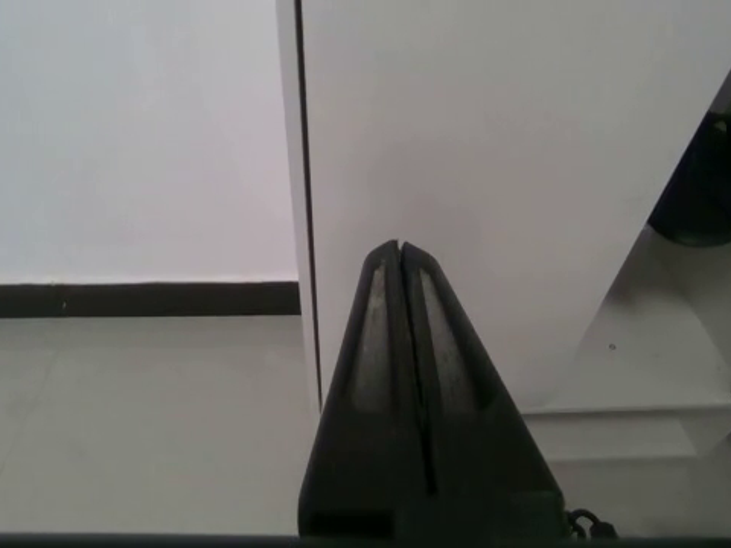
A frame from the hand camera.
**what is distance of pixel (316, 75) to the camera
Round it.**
~0.25 m

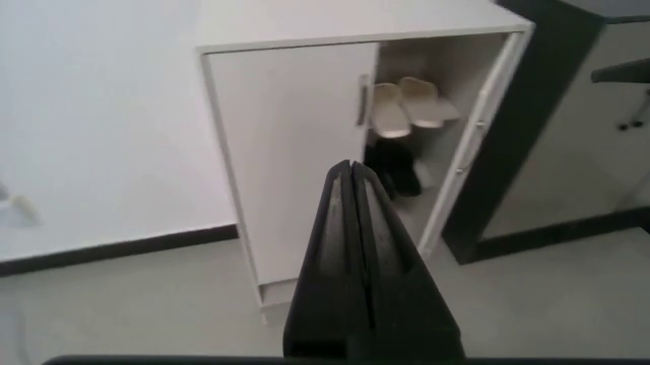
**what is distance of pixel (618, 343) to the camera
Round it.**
~0.96 m

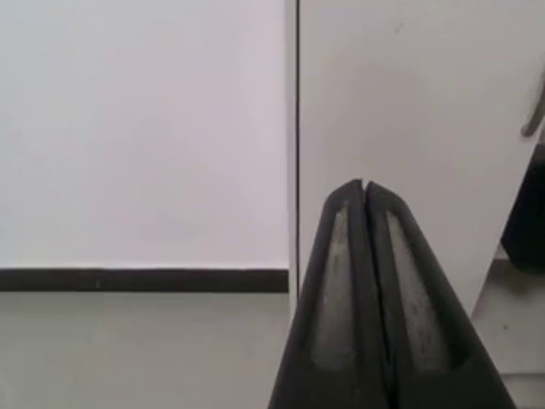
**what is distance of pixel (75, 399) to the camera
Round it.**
~1.00 m

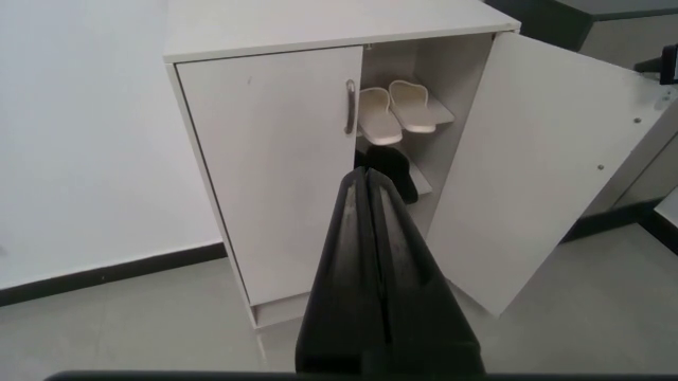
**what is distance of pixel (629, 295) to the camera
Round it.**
~1.08 m

